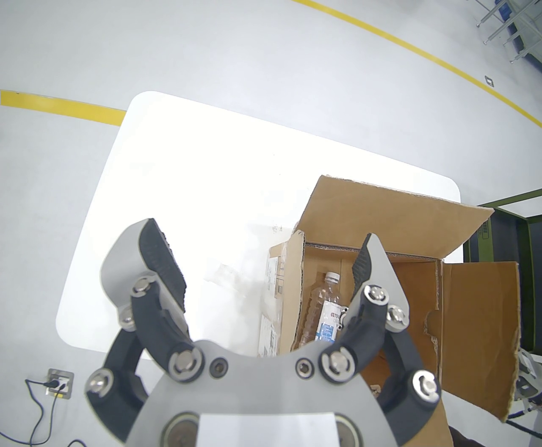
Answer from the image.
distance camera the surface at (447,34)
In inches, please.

approx. 76.1 inches

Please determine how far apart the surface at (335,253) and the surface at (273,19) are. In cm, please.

approx. 191.1 centimetres

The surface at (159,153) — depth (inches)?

approx. 18.2 inches

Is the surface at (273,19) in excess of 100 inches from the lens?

no

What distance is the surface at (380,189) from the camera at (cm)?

approx. 24.5 centimetres

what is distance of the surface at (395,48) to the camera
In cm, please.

approx. 166.0 centimetres

